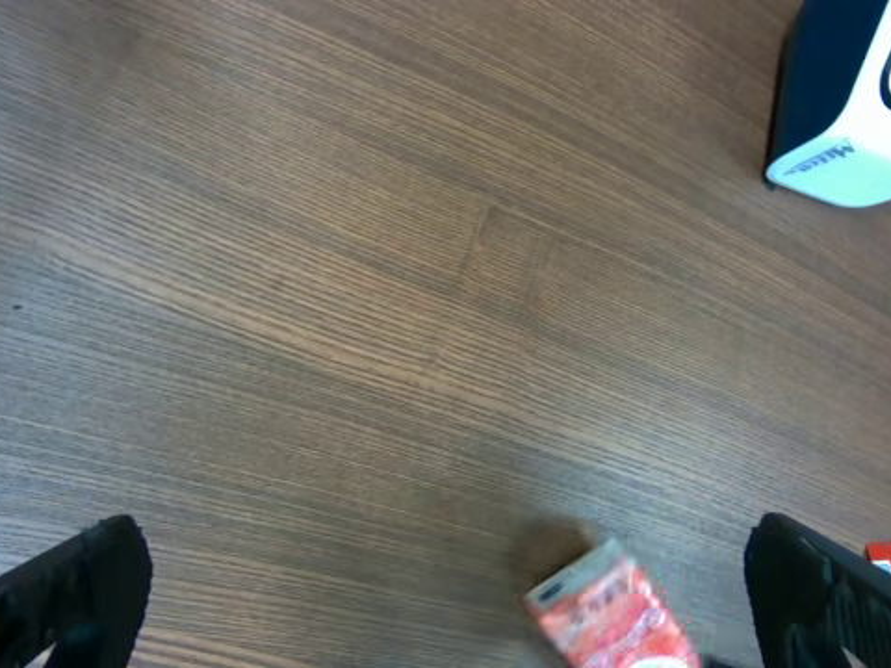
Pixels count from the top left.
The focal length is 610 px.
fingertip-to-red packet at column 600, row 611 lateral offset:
7 centimeters right
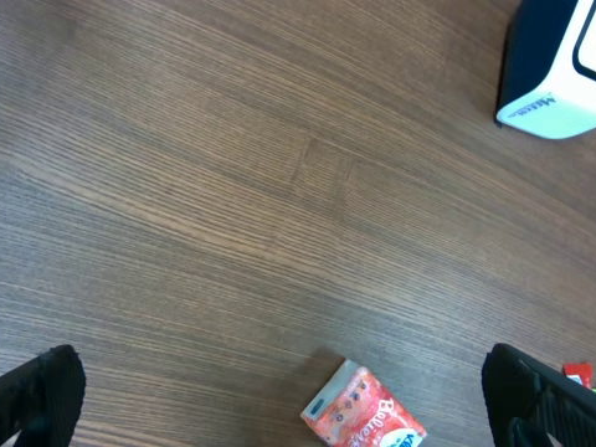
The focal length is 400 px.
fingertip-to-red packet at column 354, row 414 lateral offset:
5 centimeters right
